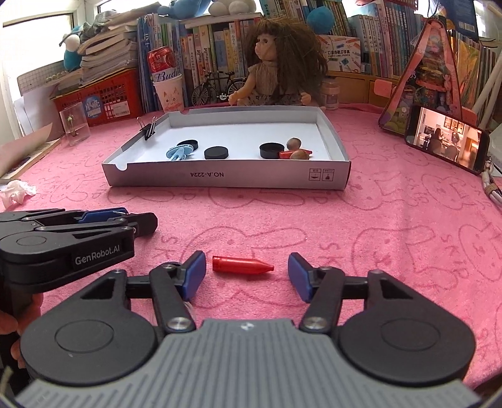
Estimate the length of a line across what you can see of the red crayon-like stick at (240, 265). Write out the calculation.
Physical size ≈ 4.6 cm
Edges: (212, 263), (274, 268)
Size in pixels = sqrt((274 - 212)^2 + (268 - 263)^2) = 62 px
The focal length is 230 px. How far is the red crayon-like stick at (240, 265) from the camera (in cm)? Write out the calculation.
Distance from the camera = focal length * physical size / size in pixels = 230 * 4.6 / 62 = 17.1 cm
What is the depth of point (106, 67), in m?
0.508
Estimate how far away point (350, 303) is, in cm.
13.1
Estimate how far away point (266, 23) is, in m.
0.385
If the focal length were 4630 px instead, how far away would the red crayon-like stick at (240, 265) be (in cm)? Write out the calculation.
Distance from the camera = focal length * physical size / size in pixels = 4630 * 4.6 / 62 = 343.5 cm
